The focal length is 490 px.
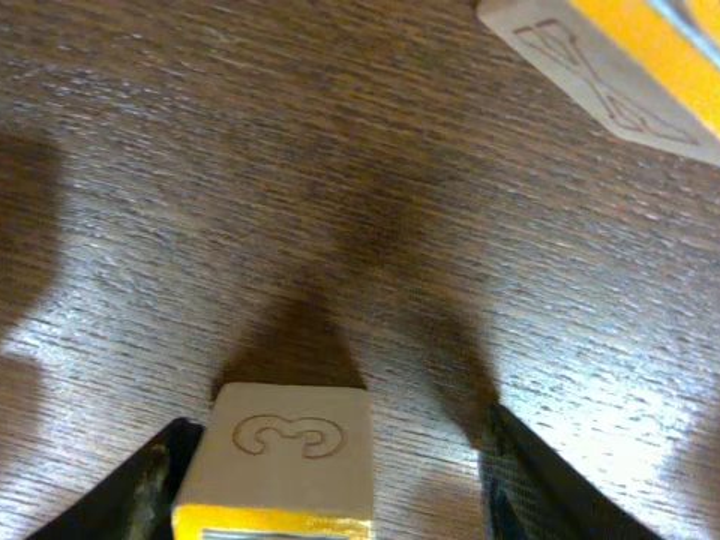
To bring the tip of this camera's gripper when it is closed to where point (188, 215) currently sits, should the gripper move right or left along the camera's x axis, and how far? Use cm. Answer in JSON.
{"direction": "left", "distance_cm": 2.2}

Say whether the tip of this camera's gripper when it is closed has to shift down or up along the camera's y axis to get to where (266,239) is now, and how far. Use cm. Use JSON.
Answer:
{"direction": "up", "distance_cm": 3.9}

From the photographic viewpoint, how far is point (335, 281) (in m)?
0.087

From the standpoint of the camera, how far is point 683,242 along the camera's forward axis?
0.085 metres

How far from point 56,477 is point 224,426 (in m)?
0.055

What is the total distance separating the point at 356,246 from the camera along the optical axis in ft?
0.278

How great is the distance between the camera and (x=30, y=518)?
4.40 inches

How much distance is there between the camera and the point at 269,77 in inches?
2.93

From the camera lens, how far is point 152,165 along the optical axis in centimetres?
7.9

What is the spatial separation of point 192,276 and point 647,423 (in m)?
0.092

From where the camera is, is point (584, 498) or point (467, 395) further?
point (467, 395)

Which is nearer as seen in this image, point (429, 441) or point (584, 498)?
point (584, 498)

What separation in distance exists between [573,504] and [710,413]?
50 millimetres

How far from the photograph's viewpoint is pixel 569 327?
91mm

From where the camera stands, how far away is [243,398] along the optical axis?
0.091m

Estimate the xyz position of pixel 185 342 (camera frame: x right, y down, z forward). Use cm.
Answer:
(-3.4, 1.4, 9.3)

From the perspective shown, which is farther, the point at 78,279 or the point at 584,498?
the point at 78,279

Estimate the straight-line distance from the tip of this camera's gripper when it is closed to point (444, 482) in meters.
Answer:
0.030

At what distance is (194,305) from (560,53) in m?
0.070

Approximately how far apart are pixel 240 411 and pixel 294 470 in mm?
17

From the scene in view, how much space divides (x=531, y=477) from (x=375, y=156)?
0.184 feet

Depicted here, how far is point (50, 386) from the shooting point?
97mm

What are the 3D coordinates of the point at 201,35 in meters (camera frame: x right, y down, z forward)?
(-0.024, -0.036, 0.072)

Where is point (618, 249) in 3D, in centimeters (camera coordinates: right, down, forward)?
(4.4, -0.3, 8.5)

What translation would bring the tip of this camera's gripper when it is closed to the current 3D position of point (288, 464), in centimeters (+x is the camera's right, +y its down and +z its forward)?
(-0.4, -0.3, -1.8)
